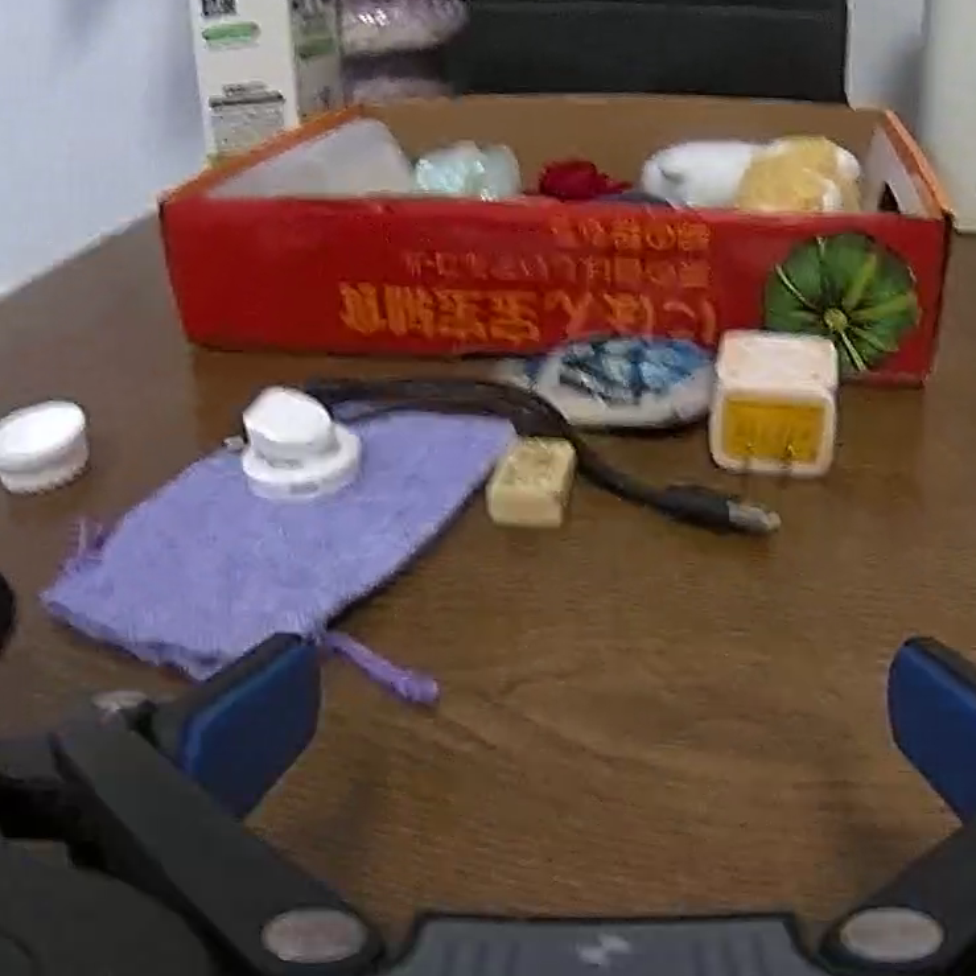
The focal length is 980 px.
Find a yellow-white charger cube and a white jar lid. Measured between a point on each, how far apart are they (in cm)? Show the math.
Yellow-white charger cube: pixel (770, 403), depth ≈ 30.5 cm
White jar lid: pixel (37, 444), depth ≈ 31.1 cm
Difference in the image plane ≈ 25.7 cm
Depth difference = 31.1 − 30.5 = 0.6 cm
Straight-line distance = √(difference in the image plane² + depth difference²) = √(25.7² + 0.6²) = 25.7 cm
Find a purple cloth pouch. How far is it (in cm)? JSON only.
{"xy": [284, 532], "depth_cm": 28.1}
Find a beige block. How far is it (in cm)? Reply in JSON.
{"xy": [531, 481], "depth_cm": 29.5}
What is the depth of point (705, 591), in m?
0.27
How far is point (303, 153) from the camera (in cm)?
50.8
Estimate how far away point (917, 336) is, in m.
0.36
